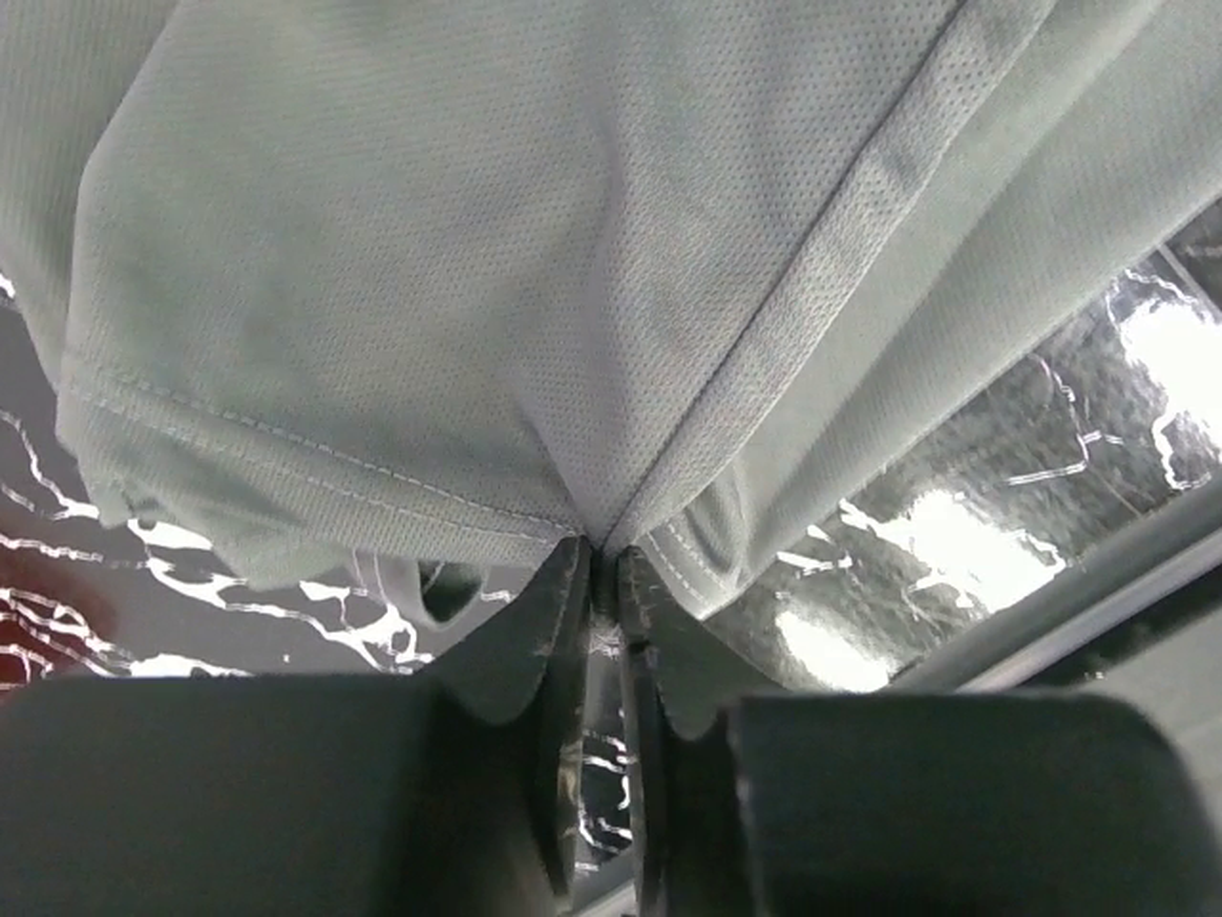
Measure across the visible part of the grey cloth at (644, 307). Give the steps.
True span ≈ 22.2 cm
Edges: (21, 307), (1074, 307)
Apparent span = 1074 - 21 = 1053 px
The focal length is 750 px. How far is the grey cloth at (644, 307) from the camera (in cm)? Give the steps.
Depth = focal length * true span / apparent span = 750 * 22.2 / 1053 = 15.8 cm
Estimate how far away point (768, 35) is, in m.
0.12
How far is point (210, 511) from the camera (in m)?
0.18
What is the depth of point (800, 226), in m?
0.13
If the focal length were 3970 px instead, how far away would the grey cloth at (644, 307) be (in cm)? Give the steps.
Depth = focal length * true span / apparent span = 3970 * 22.2 / 1053 = 83.7 cm
